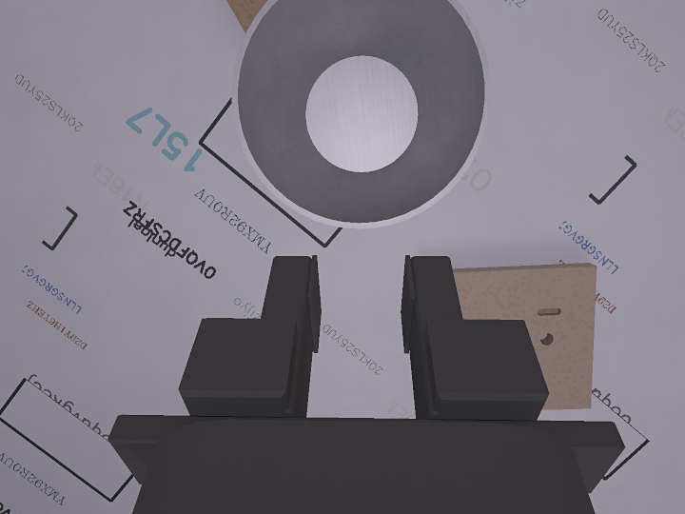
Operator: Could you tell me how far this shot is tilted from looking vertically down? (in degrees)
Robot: 11°.
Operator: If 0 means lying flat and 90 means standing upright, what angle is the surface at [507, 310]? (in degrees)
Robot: 0°.
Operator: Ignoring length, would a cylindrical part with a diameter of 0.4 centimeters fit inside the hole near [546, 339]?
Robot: Yes.
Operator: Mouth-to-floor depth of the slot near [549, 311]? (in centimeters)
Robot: 0.5 centimeters.
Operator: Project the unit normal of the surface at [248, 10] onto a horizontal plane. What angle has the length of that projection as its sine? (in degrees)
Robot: 0°.
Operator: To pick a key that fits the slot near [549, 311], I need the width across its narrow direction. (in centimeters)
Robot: 0.5 centimeters.
